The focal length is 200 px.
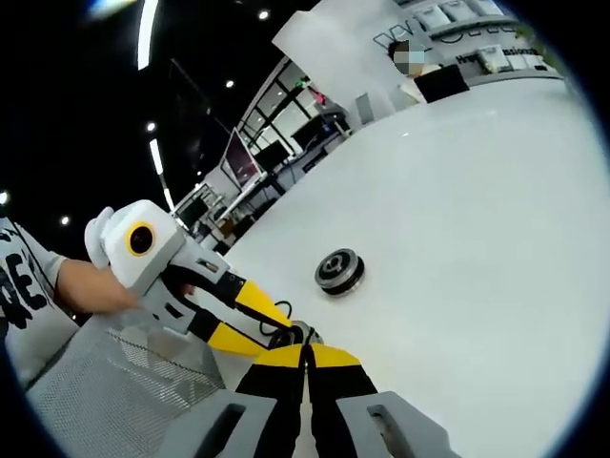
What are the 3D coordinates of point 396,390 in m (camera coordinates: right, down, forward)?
(0.047, 0.078, 0.077)

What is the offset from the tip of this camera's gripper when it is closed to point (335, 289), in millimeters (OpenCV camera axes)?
(19, -24, 33)

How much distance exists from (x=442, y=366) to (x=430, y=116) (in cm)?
62.7

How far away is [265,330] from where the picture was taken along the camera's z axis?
191 millimetres

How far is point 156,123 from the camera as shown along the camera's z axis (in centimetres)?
180.0

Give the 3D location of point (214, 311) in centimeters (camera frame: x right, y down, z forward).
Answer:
(-16.4, 12.3, 31.9)

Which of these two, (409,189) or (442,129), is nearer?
(409,189)

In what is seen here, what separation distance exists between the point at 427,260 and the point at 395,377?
87 millimetres

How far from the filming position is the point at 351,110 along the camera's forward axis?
6.634 ft

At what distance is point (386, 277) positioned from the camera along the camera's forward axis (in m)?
0.148

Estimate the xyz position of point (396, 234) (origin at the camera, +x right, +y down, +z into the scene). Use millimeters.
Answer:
(85, -8, 178)

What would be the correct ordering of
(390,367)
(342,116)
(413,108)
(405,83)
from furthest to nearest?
(342,116)
(405,83)
(413,108)
(390,367)

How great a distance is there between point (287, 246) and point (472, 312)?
11.05 inches

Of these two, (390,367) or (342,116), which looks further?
(342,116)

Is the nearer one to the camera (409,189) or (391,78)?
(409,189)

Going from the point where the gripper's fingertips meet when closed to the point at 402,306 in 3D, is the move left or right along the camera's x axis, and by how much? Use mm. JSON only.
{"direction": "right", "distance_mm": 59}

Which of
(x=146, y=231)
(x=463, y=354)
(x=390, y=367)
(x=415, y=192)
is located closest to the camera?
(x=463, y=354)

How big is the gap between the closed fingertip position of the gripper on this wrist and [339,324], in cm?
2.6

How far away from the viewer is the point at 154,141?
6.320ft

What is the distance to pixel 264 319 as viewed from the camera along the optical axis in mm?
144

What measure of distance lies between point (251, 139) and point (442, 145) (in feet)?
15.336

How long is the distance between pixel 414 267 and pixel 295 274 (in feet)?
0.467

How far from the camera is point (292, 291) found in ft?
0.712

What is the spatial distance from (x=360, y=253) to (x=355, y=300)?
0.057 m

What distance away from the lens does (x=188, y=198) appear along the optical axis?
4262 millimetres

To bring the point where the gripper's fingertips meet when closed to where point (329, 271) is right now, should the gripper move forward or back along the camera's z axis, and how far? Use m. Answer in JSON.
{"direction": "forward", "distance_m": 0.041}

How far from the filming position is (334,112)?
2032 mm
